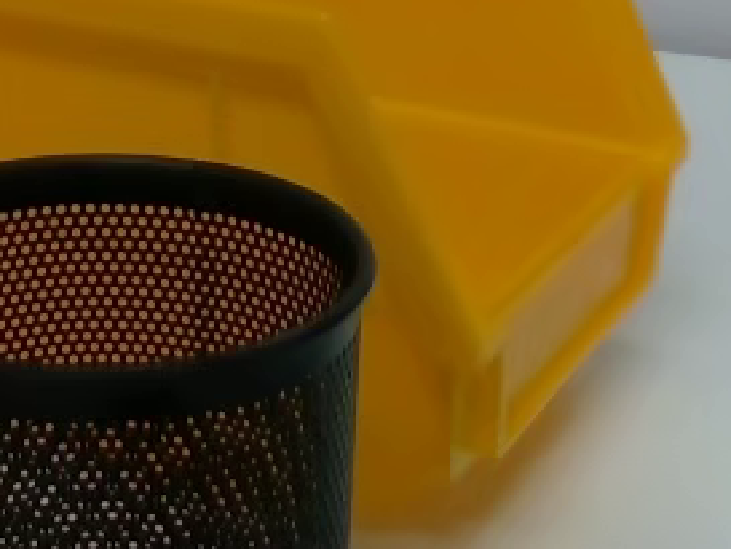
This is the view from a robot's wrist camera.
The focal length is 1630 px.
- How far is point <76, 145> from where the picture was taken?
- 34.5 cm
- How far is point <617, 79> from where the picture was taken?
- 42.2 cm
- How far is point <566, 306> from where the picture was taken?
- 37.4 cm
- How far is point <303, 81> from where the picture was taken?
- 31.0 cm
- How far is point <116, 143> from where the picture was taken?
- 33.9 cm
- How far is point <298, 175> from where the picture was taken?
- 32.1 cm
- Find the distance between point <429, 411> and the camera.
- 32.6 cm
